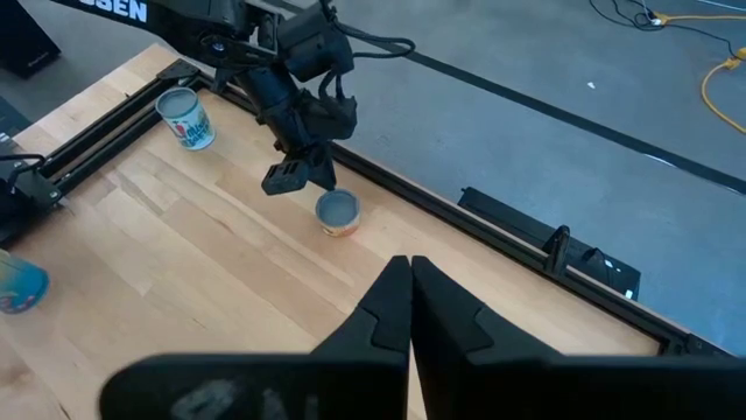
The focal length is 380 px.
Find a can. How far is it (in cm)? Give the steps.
Location: (180, 109)
Opposite edges: (170, 90), (200, 148)
Apparent span = sqrt((200 - 170)^2 + (148 - 90)^2) = 65 px
Actual span ≈ 10.1 cm
Depth = focal length * actual span / apparent span = 380 * 10.1 / 65 = 59.0 cm
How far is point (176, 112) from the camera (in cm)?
60.2
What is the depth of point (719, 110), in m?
1.77
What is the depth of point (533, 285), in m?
0.52
